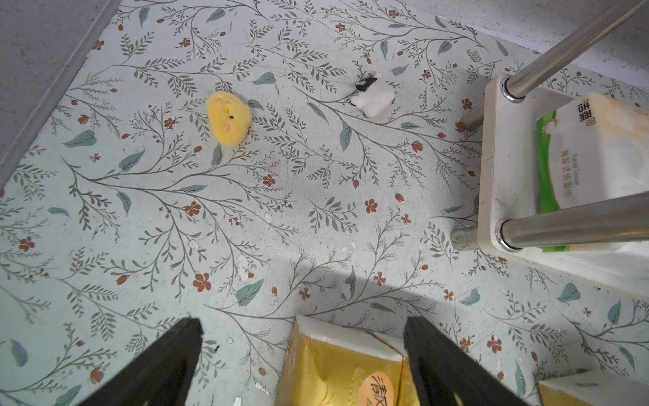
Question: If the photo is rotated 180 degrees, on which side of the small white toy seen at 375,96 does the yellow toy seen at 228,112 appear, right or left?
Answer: right

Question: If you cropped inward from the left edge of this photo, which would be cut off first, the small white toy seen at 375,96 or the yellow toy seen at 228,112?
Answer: the yellow toy

